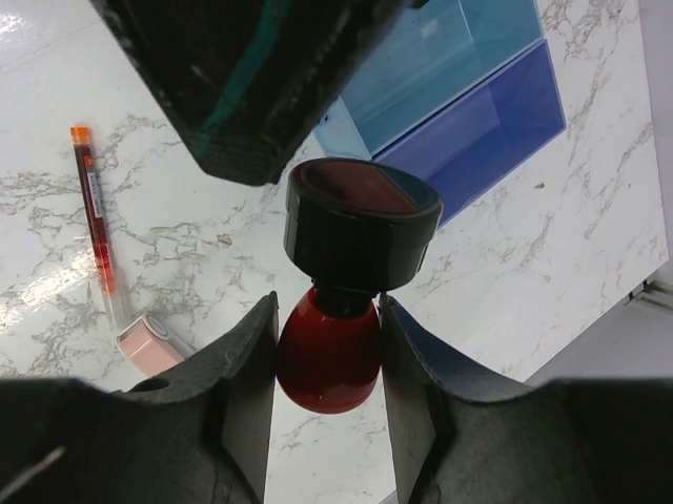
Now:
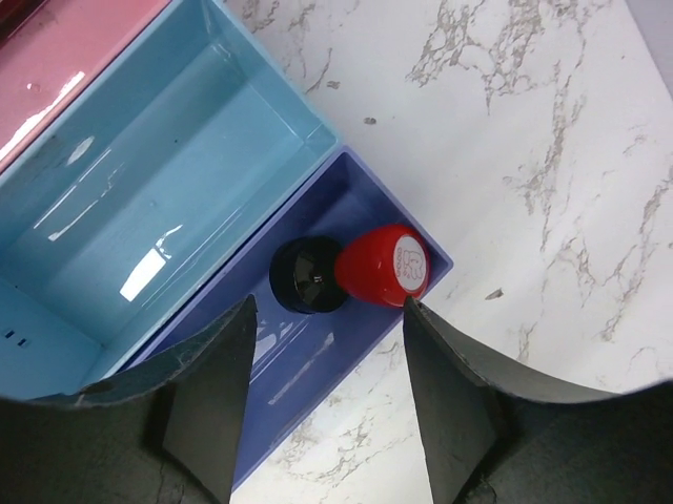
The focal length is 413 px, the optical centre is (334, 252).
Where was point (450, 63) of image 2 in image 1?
[553, 27]
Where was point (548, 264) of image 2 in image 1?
[569, 175]
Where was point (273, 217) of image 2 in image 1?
[507, 64]
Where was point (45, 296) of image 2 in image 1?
hidden
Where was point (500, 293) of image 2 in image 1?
[542, 185]
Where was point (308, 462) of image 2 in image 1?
hidden
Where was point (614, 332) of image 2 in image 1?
[591, 234]
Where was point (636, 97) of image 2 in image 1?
[633, 83]
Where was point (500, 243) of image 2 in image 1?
[549, 152]
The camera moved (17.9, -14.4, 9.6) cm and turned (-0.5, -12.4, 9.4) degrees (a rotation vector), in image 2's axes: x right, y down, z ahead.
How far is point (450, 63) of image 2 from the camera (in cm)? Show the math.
In image 1: (553, 27)
Lens distortion: small
With the camera's turn undone = (553, 27) rotated by (0.5, 12.4, -9.4) degrees = (636, -57)
Disparity in x = 636 - 450 = 186 px
Pixels from centre = 636 - 334 = 302 px
Depth = (focal length · move right - pixels from centre · move ahead) / disparity = (413 · 17.9 - 302 · 9.6) / 186 = (7392.7 - 2899.2) / 186 = 4493.5 / 186 = 24.2 cm
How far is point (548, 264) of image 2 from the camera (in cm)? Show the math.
In image 1: (569, 175)
Lens distortion: small
With the camera's turn undone = (569, 175) rotated by (0.5, 12.4, -9.4) degrees = (686, 106)
Disparity in y = 106 - 264 = -158 px
Pixels from centre = 106 - 252 = -146 px
Depth = (focal length · move down - pixels from centre · move ahead) / disparity = (413 · (-14.4) - (-146) · 9.6) / (-158) = (-5947.2 - (-1401.6)) / (-158) = -4545.6 / (-158) = 28.8 cm
